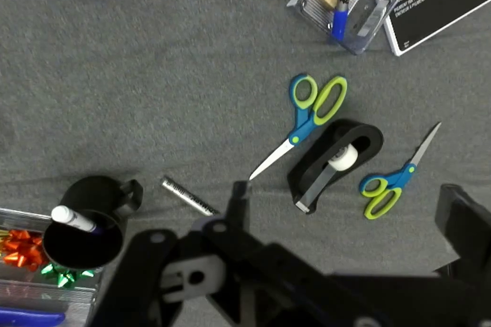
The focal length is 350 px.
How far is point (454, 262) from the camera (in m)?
0.755
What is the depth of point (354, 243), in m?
0.653
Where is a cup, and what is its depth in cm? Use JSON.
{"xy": [82, 246], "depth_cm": 43.1}
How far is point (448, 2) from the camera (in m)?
0.514
